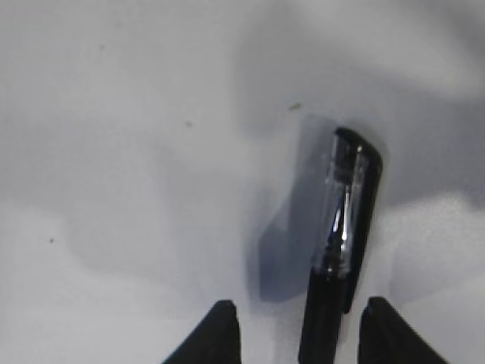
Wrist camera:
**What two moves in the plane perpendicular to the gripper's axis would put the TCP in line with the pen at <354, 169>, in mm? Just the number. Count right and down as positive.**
[14, -36]

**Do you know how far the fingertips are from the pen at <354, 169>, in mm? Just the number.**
39

